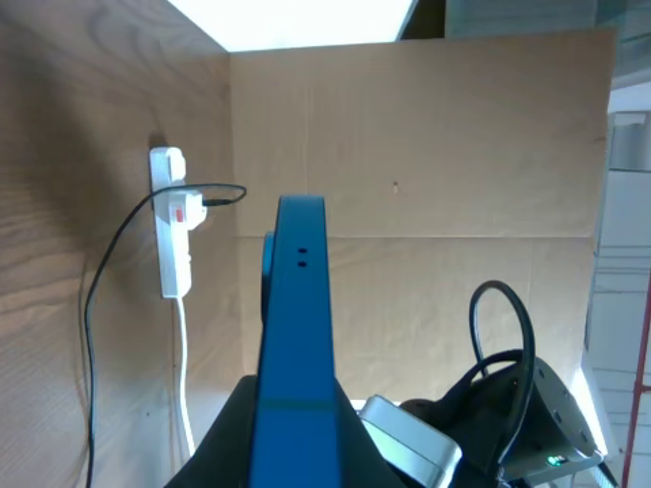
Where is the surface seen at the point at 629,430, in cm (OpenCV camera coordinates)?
(198.1, 121.9, 299.9)

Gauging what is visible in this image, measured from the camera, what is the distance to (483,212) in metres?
0.94

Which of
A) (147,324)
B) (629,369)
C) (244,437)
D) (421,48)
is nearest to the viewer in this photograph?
(244,437)

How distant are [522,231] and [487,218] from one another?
75 millimetres

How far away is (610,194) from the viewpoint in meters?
2.78

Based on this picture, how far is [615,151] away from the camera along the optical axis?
2.75 metres

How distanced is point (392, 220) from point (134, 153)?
58.8cm

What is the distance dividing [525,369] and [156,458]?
1.700 feet

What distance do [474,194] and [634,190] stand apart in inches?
94.05

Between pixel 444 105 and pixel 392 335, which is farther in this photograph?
pixel 392 335

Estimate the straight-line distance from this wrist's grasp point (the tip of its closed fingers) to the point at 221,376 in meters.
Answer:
0.86

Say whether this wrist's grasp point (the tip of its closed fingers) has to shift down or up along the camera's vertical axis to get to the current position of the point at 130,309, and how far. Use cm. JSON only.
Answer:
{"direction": "down", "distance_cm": 4.4}

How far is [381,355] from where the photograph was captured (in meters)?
1.02

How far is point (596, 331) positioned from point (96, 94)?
325.1 cm

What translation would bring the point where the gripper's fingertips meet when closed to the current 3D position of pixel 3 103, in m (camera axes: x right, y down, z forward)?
(-0.231, -0.138, 0.212)

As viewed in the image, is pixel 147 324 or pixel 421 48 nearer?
pixel 147 324

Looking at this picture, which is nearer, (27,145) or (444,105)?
(27,145)

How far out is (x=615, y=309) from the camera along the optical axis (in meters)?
2.89

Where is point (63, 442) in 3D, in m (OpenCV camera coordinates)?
(-0.235, 0.178, 0.375)

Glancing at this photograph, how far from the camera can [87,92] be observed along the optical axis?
1.359 feet

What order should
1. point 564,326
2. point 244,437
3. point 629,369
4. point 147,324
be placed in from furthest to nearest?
point 629,369 > point 564,326 > point 147,324 > point 244,437

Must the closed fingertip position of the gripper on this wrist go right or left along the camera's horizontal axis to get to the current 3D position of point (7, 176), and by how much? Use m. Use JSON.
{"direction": "left", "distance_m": 0.231}

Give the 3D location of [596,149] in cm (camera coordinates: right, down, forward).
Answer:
(52.9, -18.5, 89.9)

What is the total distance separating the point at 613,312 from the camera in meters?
2.89

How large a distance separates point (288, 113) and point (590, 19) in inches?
90.45

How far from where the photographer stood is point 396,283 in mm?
988

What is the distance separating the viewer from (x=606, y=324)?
2909 mm
